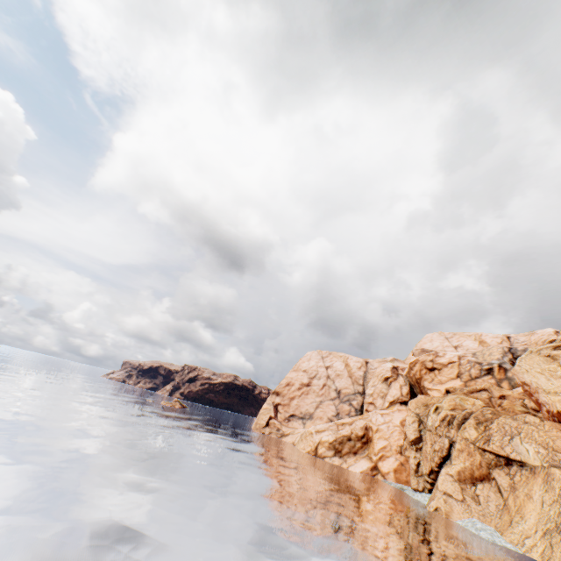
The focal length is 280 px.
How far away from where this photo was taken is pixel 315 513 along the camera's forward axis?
75.4ft

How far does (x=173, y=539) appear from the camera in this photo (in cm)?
1424

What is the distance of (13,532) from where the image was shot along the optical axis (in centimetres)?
1188

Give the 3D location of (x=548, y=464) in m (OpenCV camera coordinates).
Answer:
(30.48, 20.90, 31.92)

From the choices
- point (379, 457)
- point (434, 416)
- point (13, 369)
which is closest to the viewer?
point (434, 416)

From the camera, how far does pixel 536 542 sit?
2603cm

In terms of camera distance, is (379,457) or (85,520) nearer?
(85,520)

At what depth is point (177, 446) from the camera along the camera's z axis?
34531mm

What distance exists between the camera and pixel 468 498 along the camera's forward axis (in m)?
33.1

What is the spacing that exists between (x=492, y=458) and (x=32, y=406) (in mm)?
59772

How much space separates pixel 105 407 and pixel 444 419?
188 feet

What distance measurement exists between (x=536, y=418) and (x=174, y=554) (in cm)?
4770

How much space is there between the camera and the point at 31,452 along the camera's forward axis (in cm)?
2112

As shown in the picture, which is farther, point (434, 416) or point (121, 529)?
point (434, 416)

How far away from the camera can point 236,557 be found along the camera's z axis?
45.5 ft

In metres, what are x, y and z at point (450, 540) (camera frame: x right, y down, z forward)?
(14.94, 22.77, 24.58)

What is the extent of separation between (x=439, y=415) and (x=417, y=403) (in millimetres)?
7816

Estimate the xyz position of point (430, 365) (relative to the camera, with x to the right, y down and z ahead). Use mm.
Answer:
(33128, 18640, 61812)

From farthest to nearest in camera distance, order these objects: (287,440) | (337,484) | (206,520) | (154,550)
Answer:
1. (287,440)
2. (337,484)
3. (206,520)
4. (154,550)

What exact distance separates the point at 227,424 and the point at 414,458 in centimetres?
4587

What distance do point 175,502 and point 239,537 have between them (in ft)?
17.5

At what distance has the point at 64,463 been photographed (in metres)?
20.7
